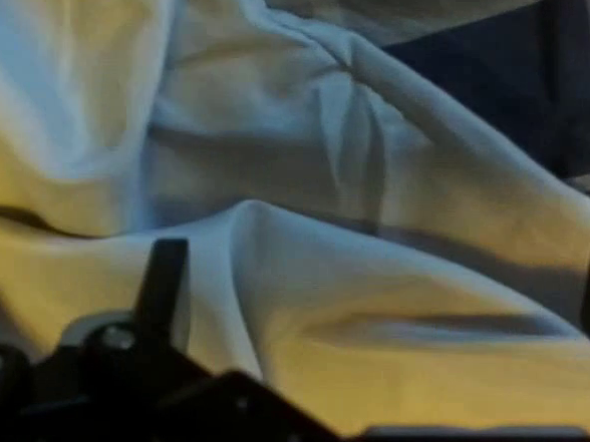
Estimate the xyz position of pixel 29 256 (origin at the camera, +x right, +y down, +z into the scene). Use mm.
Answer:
(-88, 12, 238)

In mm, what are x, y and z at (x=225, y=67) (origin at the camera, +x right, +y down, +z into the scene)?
(-23, -51, 240)

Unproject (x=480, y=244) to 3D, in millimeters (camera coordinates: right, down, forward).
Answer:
(60, 7, 245)

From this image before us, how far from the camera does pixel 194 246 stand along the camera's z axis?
0.240m

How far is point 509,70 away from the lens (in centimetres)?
24.0

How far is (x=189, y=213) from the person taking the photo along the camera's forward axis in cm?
24.8

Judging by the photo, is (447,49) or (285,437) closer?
(285,437)

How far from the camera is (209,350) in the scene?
9.70 inches

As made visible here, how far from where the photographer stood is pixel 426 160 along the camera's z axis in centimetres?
24.0

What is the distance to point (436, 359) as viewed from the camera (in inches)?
9.92

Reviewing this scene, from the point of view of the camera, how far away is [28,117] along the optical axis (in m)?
0.229

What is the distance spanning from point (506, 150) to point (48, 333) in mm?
162

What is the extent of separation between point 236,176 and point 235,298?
0.041 m

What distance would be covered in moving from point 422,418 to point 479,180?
0.084 meters

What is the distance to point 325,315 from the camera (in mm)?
251

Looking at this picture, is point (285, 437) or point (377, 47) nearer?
point (285, 437)

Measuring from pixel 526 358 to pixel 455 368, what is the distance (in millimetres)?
23

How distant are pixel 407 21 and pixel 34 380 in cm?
17.5

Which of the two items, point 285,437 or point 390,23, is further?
point 390,23

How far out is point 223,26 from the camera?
240 millimetres

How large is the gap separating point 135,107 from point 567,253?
0.147m
